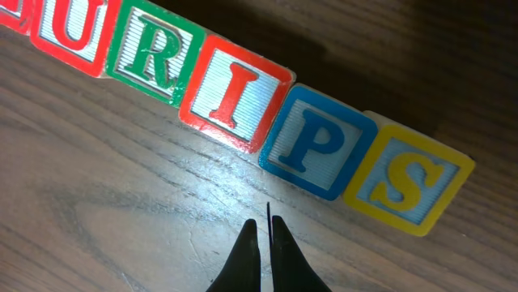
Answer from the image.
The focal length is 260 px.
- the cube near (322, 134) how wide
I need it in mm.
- 29 millimeters
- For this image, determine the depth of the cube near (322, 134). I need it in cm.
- 8.2 centimeters
